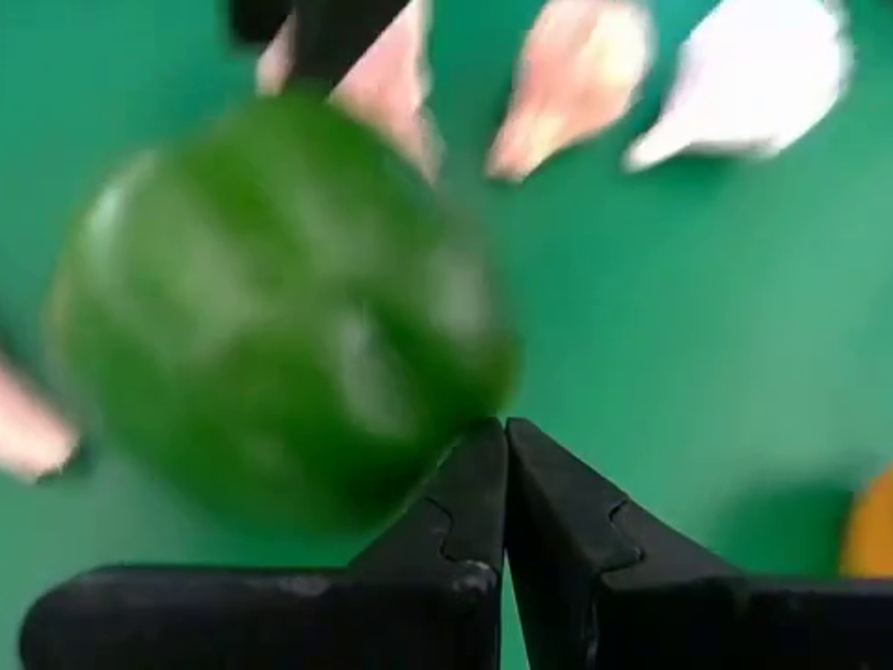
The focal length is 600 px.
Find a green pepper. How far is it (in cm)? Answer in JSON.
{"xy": [279, 328], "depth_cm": 9.3}
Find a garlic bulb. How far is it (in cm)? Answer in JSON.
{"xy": [585, 62], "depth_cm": 18.7}
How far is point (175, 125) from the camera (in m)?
0.174
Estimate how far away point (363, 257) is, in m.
0.097
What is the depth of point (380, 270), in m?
0.097
